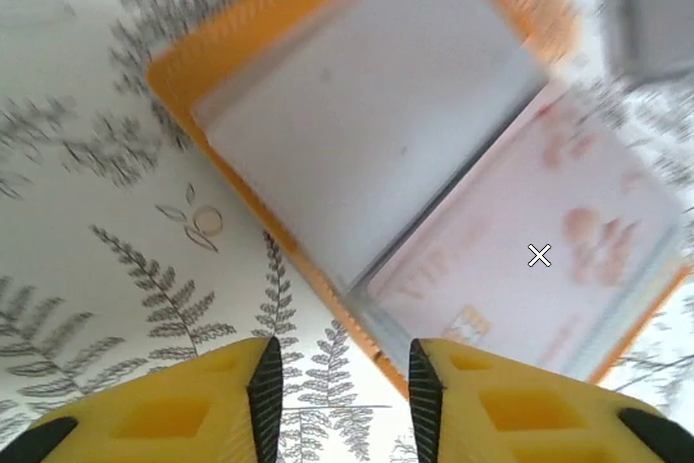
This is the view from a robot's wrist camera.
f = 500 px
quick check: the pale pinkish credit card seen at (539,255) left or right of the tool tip right
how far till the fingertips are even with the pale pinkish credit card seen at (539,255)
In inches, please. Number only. 1.8
